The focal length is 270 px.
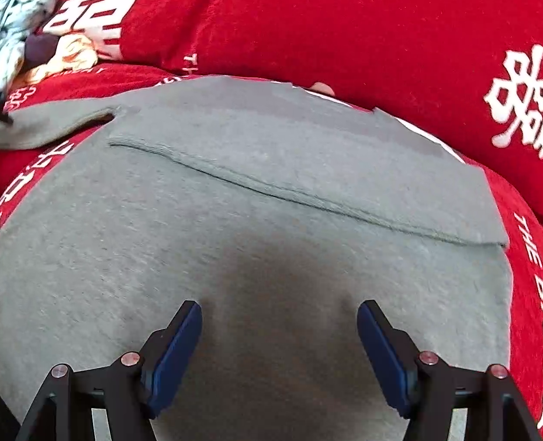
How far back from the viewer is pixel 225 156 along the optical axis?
0.201 metres

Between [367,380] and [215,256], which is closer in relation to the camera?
[367,380]

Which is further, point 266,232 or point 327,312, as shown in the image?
point 266,232

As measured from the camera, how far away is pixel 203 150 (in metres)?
0.202

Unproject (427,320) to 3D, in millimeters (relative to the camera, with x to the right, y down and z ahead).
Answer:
(95, 60, 134)

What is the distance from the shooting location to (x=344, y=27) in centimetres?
29.6

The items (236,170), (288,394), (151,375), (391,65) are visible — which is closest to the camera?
(151,375)

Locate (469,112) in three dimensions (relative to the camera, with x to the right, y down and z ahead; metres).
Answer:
(0.295, -0.169, 0.297)

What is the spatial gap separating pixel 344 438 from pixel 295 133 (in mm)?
241

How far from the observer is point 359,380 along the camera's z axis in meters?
0.111

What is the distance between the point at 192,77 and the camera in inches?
17.35

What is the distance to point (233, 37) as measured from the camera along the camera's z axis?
14.32 inches

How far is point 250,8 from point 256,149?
0.299 m

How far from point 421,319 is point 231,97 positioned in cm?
30.7

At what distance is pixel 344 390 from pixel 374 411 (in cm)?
2.1

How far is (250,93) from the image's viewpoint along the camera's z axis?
0.323m

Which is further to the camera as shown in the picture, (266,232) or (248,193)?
(248,193)

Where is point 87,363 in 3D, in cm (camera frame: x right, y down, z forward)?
(-9.7, 7.2, 9.9)

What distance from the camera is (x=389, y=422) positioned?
3.78 inches

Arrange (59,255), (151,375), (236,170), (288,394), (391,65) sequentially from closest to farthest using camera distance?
(151,375), (288,394), (59,255), (236,170), (391,65)

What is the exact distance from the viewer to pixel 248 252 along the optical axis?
0.153 m

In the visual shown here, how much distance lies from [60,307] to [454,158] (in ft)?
1.415
